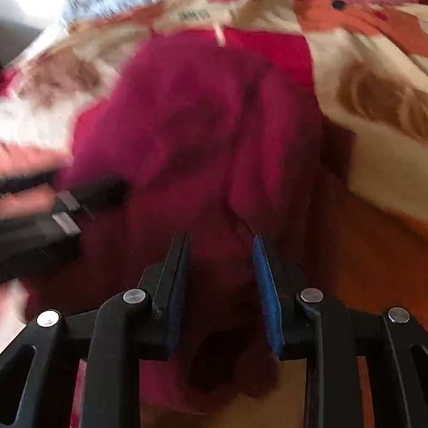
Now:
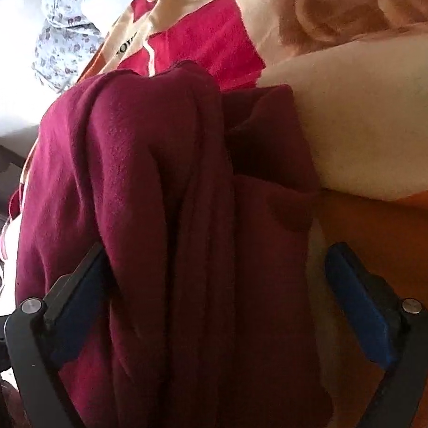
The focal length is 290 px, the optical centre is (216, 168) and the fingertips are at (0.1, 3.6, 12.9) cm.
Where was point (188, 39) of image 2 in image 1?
[264, 53]
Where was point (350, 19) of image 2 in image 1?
[379, 109]
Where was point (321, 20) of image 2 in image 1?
[363, 100]
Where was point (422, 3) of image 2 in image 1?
[424, 125]
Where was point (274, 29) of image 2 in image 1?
[334, 87]
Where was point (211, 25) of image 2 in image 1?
[287, 54]
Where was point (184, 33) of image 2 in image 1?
[262, 46]
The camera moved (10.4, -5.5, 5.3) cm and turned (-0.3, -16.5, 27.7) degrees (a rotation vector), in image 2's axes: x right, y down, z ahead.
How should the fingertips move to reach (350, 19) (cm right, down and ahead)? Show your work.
In image 1: (379, 109)
Lens distortion: too large to triangulate
Estimated depth ≈ 16.7 cm
Right of the camera ≈ 9.3 cm
Down from the camera ≈ -10.4 cm
From the fingertips = (right, down, depth) − fingertips = (9.3, -10.4, 16.7) − (0.1, 3.6, 12.9) = (9.2, -14.0, 3.8) cm
Between the fingers? no
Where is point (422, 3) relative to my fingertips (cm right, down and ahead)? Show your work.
In image 1: (424, 125)
Lens distortion: large, but it mostly cancels out here
Without the rotation = (424, 125) rotated by (0.3, 16.5, -27.7) degrees = (520, -32)
Shift in x = 520 − 422 = 98 px
Pixels from centre = 520 − 216 = 304 px
Depth = (focal length × move right − pixels from centre × move ahead) ÷ shift = (290 × 10.4 − 304 × 5.3) ÷ 98 = (3016 − 1611.2) ÷ 98 = 1404.8 ÷ 98 = 14.3 cm
Right of the camera ≈ 14.8 cm
Down from the camera ≈ -11.8 cm
From the fingertips = (right, down, depth) − fingertips = (14.8, -11.8, 14.3) − (0.1, 3.6, 12.9) = (14.7, -15.4, 1.4) cm
Between the fingers? no
